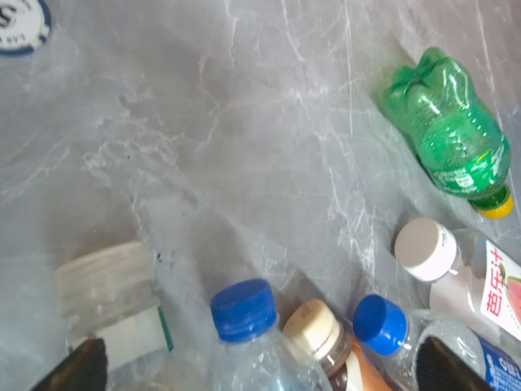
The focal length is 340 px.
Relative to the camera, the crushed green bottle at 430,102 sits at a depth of 0.246m.
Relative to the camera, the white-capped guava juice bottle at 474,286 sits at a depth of 0.241m.
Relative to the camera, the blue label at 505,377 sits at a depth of 0.221m.
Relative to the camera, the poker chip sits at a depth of 0.176m.
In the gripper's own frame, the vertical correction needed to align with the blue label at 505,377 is 0.128m down.
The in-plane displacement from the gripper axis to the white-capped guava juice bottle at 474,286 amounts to 0.151m to the right and 0.093m down.
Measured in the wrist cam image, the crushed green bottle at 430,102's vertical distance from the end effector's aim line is 0.013m up.
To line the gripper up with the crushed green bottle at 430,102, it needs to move 0.123m to the right.
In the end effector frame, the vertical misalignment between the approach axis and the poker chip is 0.070m up.
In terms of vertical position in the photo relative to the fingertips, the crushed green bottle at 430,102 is further up.
